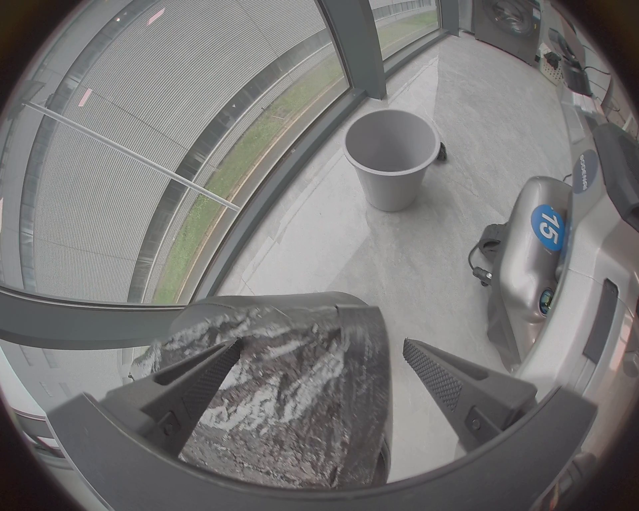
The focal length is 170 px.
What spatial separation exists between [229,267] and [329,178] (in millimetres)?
555

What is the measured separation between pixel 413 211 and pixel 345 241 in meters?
0.246

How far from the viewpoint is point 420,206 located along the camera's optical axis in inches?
19.85

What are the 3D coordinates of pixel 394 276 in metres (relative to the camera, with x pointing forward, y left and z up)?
(0.498, -0.230, -0.063)

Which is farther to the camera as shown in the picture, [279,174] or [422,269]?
[279,174]

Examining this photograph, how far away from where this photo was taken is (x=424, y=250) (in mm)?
481

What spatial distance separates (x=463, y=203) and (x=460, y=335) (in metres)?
0.421

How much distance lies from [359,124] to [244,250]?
0.613 m

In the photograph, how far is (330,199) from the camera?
612 millimetres

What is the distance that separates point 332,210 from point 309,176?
0.618 ft

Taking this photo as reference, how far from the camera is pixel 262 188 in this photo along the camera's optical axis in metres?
0.666

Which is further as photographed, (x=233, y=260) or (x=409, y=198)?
(x=233, y=260)

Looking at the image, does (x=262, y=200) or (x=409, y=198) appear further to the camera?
(x=262, y=200)

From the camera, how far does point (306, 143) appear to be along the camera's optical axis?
0.639m

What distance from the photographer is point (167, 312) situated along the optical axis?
0.580m

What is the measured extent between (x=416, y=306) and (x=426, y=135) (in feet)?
1.535

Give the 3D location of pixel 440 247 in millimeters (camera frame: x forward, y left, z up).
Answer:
(466, -373, 29)

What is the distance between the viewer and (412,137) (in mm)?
375

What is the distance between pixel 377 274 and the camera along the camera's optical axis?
51.6 cm

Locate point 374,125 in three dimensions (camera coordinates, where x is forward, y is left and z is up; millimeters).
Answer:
(380, -146, 349)

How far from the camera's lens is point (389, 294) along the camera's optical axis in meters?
0.494
